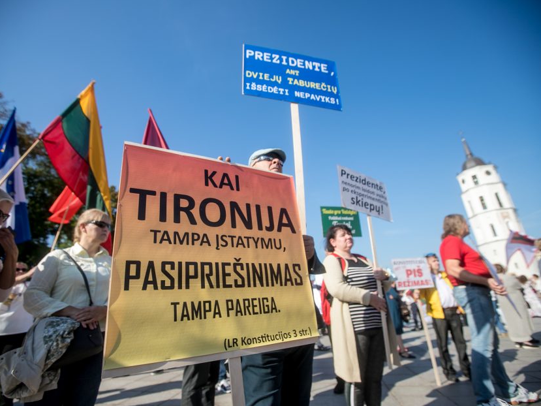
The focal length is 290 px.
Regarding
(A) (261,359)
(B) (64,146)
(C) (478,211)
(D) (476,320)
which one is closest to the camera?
(A) (261,359)

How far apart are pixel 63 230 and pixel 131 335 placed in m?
22.3

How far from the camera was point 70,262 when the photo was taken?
2.21 meters

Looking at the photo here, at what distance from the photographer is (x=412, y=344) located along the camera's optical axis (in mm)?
8611

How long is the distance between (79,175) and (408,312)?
48.1 feet

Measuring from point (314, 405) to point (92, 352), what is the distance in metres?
3.02

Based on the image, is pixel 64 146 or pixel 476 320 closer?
pixel 476 320

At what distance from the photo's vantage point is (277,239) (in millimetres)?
1876

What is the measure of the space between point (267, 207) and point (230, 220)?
0.31 metres

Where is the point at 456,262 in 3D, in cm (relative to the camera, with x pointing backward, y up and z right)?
(-337, -68, 213)

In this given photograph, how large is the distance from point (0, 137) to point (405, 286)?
758 centimetres

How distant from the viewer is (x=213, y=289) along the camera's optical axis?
1.49 metres

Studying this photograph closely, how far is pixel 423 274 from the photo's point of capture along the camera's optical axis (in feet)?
15.5

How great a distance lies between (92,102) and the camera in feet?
19.3

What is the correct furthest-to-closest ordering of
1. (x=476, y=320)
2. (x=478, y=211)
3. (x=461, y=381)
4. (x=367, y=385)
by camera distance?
(x=478, y=211)
(x=461, y=381)
(x=476, y=320)
(x=367, y=385)

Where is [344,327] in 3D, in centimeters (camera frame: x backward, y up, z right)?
(-266, -114, 67)

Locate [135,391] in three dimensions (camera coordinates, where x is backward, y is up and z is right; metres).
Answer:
(-4.63, -3.10, -2.22)

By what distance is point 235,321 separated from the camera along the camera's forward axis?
1486 mm

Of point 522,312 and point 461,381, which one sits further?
point 522,312

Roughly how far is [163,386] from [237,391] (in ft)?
14.5

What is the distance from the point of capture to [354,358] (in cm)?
256

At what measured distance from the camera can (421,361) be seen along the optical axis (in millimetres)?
6049

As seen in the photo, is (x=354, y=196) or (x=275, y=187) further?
(x=354, y=196)
